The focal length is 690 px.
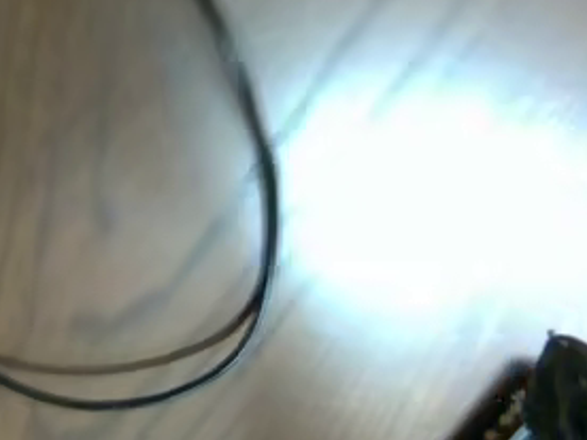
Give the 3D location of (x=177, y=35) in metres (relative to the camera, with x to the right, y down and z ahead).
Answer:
(-0.041, -0.065, 0.237)

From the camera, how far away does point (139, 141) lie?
0.835 ft

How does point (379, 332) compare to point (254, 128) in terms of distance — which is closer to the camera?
point (254, 128)

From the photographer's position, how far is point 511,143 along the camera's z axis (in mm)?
286

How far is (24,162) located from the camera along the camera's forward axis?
0.819ft

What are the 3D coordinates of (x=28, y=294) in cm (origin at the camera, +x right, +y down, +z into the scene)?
(-11.1, 3.2, 27.9)

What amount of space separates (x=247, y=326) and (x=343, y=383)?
5.8 centimetres

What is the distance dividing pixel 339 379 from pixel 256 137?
131mm

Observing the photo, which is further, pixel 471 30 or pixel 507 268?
pixel 507 268

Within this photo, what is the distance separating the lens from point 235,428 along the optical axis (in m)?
0.339

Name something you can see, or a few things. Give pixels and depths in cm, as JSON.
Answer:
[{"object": "table", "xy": [424, 194], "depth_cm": 29.1}]

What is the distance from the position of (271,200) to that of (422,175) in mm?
60

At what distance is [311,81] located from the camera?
256mm

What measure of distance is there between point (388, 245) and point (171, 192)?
9.4 centimetres

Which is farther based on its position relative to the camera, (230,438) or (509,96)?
(230,438)

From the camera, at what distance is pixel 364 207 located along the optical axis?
0.288 metres

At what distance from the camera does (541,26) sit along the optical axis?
0.863 ft

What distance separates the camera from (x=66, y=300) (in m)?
0.285
